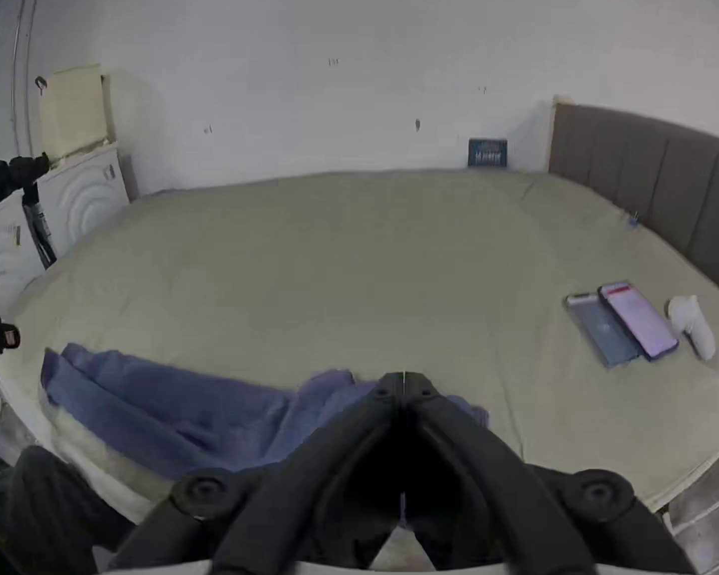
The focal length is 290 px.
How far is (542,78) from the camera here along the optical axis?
0.794 meters

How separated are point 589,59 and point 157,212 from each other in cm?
197.4

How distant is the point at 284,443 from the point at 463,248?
1.457 feet

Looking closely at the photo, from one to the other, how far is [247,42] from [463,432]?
1410 mm

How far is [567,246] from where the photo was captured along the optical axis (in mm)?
463

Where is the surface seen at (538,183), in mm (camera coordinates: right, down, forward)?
(587, -337, 770)

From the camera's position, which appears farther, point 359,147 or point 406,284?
point 359,147

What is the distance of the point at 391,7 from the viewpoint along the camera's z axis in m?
0.727

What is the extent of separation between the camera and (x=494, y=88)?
2.848ft

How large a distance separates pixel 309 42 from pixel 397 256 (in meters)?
1.006

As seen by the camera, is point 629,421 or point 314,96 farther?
point 314,96

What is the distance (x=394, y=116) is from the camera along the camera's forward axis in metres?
1.000

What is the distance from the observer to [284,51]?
2.869 ft

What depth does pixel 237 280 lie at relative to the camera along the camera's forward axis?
50.5 cm

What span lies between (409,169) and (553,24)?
953mm

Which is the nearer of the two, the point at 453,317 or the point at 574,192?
the point at 453,317

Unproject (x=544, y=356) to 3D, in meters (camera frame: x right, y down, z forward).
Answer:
(0.227, 0.094, 0.302)

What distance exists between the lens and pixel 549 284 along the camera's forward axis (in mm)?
397

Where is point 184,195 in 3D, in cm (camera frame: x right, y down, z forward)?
(-81.7, -38.3, 111.5)

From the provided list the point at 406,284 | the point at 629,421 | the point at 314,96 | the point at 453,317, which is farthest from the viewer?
the point at 314,96

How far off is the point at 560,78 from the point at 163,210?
1.756m

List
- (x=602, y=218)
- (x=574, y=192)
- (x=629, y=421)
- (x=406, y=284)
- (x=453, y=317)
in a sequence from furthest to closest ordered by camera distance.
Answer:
(x=574, y=192), (x=602, y=218), (x=406, y=284), (x=453, y=317), (x=629, y=421)

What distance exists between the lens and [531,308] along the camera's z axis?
1.205 feet
